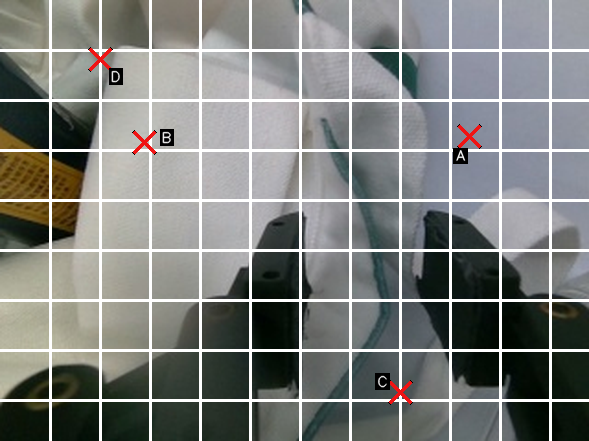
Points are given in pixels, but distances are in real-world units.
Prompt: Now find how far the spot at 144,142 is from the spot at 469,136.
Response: 145 mm

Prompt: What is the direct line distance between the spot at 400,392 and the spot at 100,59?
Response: 177 mm

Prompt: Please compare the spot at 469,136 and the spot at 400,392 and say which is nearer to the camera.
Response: the spot at 400,392

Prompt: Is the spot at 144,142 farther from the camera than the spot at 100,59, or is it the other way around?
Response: the spot at 100,59

